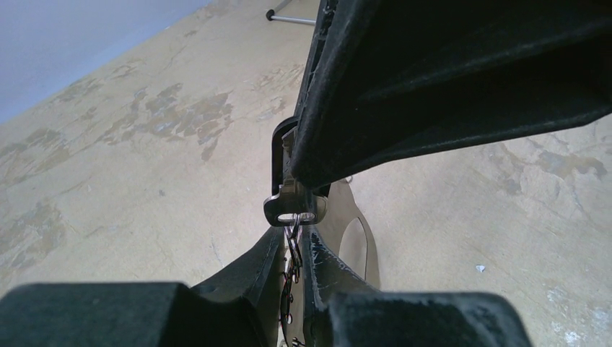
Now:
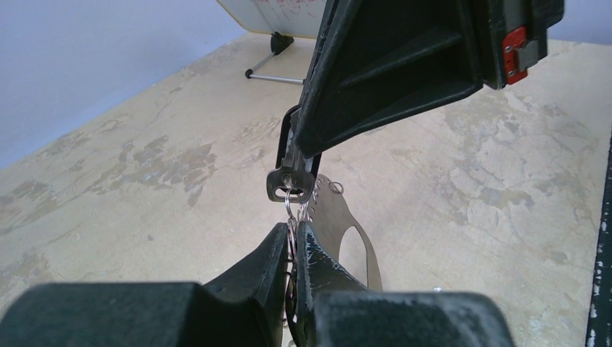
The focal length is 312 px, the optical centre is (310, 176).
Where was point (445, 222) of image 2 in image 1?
[493, 190]
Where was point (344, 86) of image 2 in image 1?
moved
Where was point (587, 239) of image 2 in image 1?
out of view
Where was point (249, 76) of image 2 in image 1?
[270, 17]
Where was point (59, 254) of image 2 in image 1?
[71, 205]
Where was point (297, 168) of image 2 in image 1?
moved
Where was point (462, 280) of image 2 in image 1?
[511, 259]
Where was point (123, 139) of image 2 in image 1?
[135, 86]
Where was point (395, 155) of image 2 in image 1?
hidden
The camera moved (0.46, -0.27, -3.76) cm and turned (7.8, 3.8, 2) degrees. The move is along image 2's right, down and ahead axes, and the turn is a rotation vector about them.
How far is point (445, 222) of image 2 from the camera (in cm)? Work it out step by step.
Same point in image 1: (493, 190)
Lens distortion: small
Corrected for the turn = (493, 190) rotated by (-7.8, -3.8, -2) degrees = (470, 226)
Disparity in x = 470 - 445 = 25 px
Pixels from centre = 470 - 310 = 160 px
Depth = (focal length * move right - pixels from centre * move ahead) / disparity = (312 * 0.46 - 160 * (-3.76)) / 25 = (143.52 - (-601.6)) / 25 = 745.12 / 25 = 29.8 cm
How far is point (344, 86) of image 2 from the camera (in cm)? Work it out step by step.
Same point in image 1: it moved, so can't triangulate
Depth by eye ~ 12.7 cm
